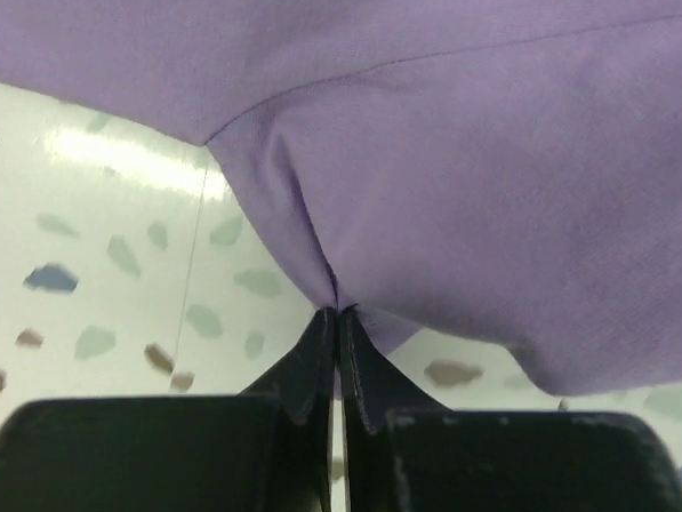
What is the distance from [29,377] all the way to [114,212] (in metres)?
0.086

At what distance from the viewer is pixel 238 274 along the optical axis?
156 millimetres

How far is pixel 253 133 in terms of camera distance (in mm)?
136

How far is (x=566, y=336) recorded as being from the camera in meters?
0.151

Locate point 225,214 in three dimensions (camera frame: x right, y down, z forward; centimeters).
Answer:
(-3.8, -1.4, 14.8)

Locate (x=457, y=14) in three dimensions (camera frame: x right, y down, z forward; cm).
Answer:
(3.2, -6.6, 12.4)

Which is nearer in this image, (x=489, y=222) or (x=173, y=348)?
(x=489, y=222)

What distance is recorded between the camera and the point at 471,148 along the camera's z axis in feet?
0.451

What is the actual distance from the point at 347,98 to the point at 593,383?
0.128m

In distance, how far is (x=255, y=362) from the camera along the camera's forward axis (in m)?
0.169

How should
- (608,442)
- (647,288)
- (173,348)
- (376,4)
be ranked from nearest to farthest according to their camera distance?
(608,442)
(376,4)
(647,288)
(173,348)

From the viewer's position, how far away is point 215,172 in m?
0.143

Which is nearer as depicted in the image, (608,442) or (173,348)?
(608,442)

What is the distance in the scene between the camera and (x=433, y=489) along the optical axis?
2.9 cm

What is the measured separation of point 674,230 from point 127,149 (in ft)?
0.576

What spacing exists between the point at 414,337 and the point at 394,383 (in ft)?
0.251

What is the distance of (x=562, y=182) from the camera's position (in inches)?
5.50

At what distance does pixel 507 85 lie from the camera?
131mm

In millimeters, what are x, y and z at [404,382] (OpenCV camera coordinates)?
(12, 24, 85)

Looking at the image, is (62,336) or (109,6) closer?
(109,6)

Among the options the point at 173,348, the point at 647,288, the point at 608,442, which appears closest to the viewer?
the point at 608,442

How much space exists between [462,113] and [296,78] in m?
0.050
